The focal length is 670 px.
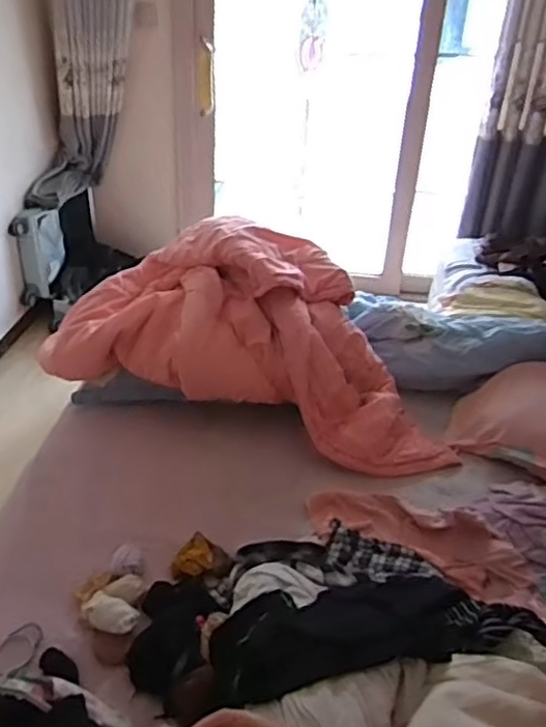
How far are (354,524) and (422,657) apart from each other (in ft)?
1.212

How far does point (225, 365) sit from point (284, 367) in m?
0.142

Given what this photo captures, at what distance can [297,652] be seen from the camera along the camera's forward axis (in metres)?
1.007

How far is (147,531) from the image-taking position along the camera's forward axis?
1.563m

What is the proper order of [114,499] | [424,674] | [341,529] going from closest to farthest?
[424,674], [341,529], [114,499]

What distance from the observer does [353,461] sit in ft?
5.134

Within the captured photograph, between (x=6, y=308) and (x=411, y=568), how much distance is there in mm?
2025

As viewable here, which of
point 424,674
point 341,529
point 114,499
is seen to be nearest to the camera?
point 424,674

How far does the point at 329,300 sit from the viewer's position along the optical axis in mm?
1758

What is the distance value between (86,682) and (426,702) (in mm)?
532

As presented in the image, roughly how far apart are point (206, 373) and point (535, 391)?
792 millimetres

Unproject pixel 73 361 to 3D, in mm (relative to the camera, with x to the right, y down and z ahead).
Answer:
(-508, -5, 1660)

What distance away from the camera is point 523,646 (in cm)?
111.8

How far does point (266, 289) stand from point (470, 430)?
23.69 inches

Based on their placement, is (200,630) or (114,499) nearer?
(200,630)

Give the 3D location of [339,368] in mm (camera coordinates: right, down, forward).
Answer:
(156, 9, 1646)

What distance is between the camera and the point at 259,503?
1.586m

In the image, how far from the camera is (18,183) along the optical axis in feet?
8.833

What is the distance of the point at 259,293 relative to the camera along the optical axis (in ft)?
5.329

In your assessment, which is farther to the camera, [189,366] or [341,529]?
[189,366]

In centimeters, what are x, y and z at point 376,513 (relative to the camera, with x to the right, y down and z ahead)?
(21.6, 31.7, 147.0)

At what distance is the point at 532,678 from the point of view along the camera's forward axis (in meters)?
1.025

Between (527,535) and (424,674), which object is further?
(527,535)
